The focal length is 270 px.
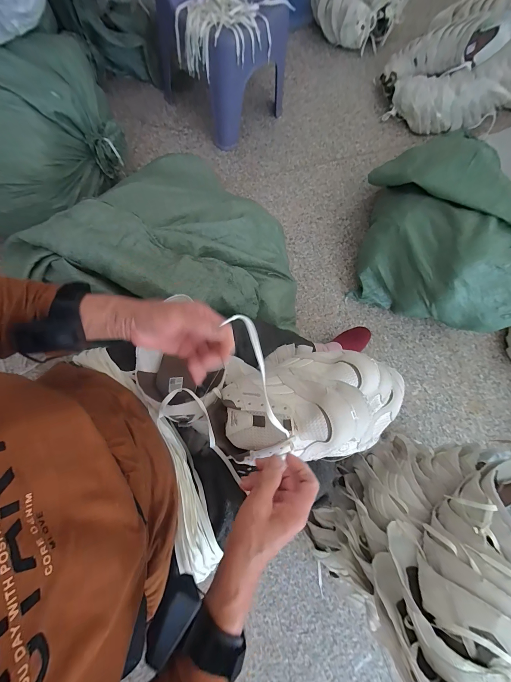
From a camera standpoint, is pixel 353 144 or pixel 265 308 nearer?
pixel 265 308

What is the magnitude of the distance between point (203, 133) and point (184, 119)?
0.101m

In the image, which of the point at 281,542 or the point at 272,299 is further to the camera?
the point at 272,299

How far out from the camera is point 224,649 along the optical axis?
0.816 ft

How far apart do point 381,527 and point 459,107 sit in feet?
4.856

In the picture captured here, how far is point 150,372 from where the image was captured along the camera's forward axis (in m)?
0.485

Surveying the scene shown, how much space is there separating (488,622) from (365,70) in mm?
1856

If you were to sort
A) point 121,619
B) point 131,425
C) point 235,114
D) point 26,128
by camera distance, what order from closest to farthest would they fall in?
point 121,619
point 131,425
point 26,128
point 235,114

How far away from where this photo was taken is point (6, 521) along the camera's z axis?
0.184m

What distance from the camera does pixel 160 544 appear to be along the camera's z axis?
1.212ft

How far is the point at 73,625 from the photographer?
0.198m

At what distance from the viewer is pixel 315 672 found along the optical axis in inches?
28.39

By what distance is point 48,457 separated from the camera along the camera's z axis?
234mm

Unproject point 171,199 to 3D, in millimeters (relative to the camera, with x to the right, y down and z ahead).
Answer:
(-226, -372, 708)

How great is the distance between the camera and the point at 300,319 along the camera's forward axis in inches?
38.38

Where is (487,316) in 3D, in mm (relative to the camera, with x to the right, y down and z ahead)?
(640, -69, 820)

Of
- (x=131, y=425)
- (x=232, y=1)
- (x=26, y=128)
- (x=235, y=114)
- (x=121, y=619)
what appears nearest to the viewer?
(x=121, y=619)

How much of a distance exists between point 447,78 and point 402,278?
90.4cm

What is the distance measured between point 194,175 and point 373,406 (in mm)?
776

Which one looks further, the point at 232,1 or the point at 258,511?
the point at 232,1

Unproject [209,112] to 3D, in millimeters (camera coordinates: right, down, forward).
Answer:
(-183, -855, 1023)

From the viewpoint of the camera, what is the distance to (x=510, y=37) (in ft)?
3.525

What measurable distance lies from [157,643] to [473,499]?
20.11 inches
